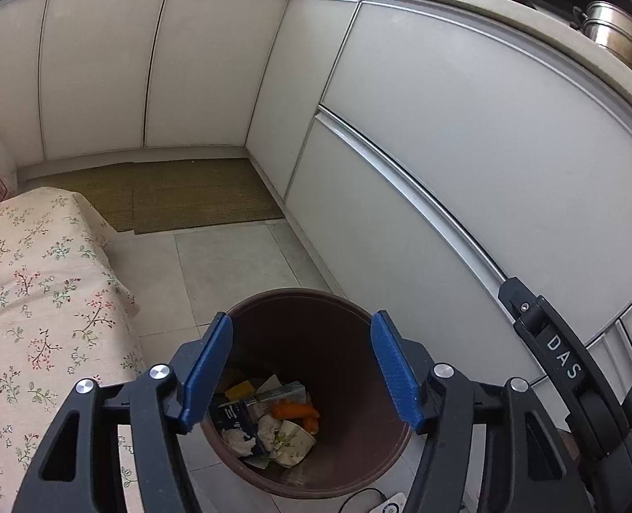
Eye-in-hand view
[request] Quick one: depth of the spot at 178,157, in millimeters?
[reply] ~913 millimeters.
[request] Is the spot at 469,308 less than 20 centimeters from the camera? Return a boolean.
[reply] False
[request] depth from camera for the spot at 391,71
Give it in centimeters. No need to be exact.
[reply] ~42 centimeters.
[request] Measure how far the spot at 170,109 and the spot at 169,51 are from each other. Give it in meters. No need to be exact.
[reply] ~0.21 meters.
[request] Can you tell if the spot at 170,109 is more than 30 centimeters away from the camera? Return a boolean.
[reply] True
